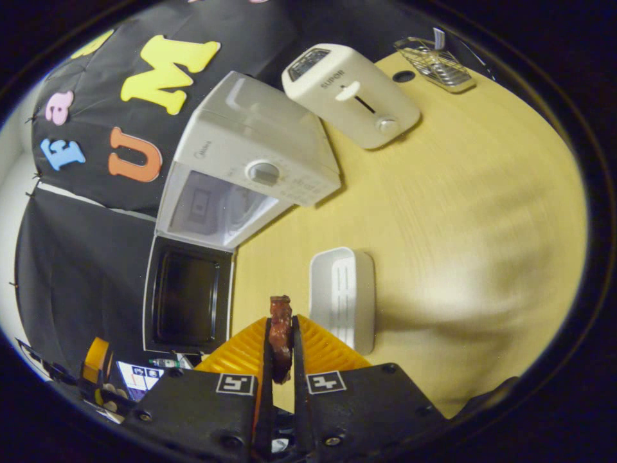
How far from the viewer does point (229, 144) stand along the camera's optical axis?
207 mm

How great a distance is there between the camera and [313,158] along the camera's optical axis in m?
0.29

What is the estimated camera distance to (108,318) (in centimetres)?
71.4

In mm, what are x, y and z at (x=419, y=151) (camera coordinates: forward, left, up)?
(247, -165, 128)

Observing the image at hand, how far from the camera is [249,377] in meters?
0.06

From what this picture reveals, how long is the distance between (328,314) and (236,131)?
28.6 centimetres

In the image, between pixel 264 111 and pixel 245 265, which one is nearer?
pixel 264 111

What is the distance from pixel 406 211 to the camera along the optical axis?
24.8 centimetres

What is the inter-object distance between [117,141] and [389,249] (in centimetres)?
103.1

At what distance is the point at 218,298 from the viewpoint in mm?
493

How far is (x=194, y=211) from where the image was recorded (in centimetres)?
53.5

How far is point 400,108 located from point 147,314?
0.68 m

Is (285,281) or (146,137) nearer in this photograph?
(285,281)

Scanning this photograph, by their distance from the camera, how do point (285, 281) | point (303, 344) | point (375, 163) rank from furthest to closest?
point (285, 281) → point (375, 163) → point (303, 344)

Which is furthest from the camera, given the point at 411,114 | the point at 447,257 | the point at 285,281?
the point at 285,281

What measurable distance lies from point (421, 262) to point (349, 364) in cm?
18.0

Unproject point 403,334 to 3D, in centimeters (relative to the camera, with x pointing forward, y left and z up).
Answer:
(19.7, -11.8, -13.2)

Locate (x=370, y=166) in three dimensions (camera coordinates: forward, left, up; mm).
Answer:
(312, -104, 118)

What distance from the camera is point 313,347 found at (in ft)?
0.31

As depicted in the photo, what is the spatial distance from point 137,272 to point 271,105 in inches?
47.48

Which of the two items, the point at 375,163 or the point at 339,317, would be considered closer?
the point at 339,317

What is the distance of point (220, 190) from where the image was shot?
0.63 metres

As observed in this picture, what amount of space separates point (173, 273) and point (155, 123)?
2.086 ft
